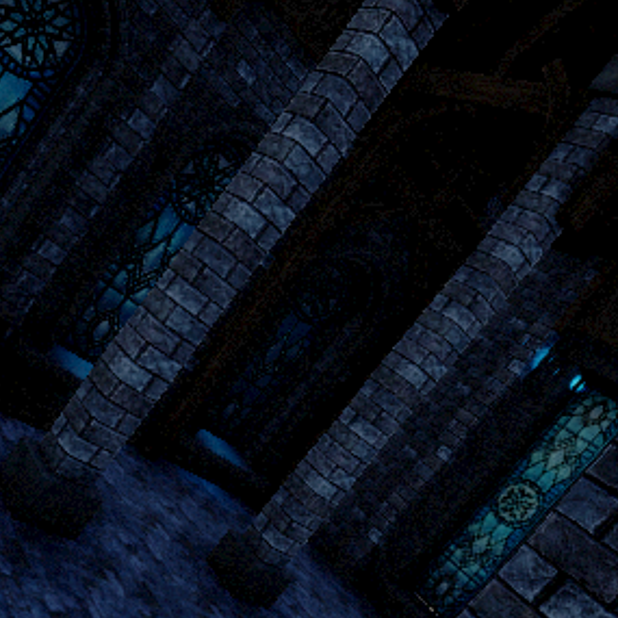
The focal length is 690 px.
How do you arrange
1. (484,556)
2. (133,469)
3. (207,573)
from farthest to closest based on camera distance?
(484,556), (133,469), (207,573)

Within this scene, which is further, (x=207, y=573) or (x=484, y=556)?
(x=484, y=556)

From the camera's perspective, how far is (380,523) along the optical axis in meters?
12.6

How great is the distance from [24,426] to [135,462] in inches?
88.5

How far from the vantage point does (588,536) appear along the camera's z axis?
3156 mm

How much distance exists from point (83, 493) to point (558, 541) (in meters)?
4.15

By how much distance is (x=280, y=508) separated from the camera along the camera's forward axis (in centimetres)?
794

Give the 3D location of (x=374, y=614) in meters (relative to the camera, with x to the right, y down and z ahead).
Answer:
(1.11, 5.32, 11.59)

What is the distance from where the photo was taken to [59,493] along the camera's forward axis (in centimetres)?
570

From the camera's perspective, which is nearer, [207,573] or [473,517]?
[207,573]

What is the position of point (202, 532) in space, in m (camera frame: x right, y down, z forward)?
(-1.46, 3.06, 9.01)

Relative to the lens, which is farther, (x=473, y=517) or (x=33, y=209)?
(x=473, y=517)

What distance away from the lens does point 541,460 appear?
1220cm

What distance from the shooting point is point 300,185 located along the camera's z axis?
6165 millimetres

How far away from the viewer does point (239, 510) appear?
38.0ft

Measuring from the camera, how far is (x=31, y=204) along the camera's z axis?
824 cm

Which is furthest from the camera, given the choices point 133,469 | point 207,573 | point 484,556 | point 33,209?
point 484,556

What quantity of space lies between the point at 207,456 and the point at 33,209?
15.8 feet

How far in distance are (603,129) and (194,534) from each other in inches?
259

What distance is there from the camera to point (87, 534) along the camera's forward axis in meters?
6.35

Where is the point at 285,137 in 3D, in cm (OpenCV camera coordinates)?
(-25, -136, 611)

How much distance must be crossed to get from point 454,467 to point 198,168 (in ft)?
22.6

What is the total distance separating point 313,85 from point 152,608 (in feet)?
15.6
